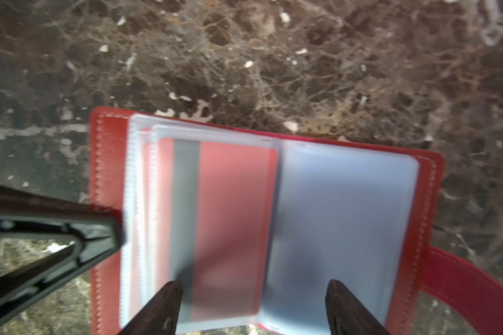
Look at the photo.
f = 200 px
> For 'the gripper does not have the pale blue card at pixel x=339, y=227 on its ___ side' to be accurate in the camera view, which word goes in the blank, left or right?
left
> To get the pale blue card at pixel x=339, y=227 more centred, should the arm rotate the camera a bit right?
yes
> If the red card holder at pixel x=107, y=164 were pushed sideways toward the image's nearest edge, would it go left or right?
left
